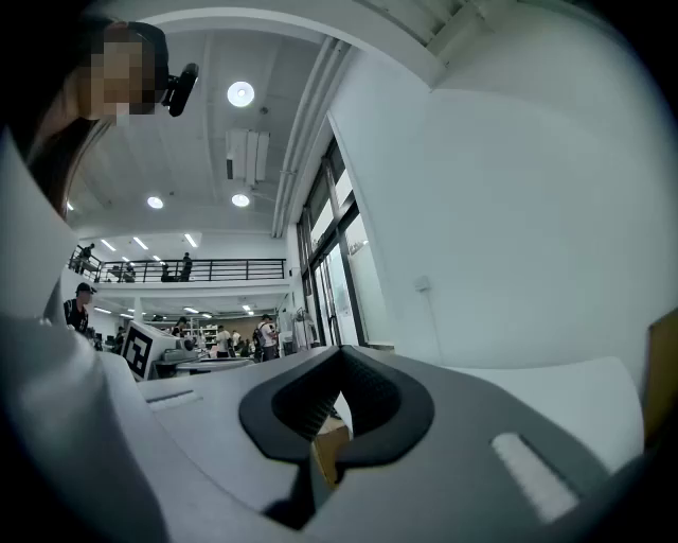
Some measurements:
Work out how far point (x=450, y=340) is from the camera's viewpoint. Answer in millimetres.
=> The depth is 741 millimetres.
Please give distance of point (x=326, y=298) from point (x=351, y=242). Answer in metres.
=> approx 1.303 metres
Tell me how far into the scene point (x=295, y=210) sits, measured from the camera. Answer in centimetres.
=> That's 493.9 centimetres.
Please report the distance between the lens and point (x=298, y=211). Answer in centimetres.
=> Maybe 503.1 centimetres.
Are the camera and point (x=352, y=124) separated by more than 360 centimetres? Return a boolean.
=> False
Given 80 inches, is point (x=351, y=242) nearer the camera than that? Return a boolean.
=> False
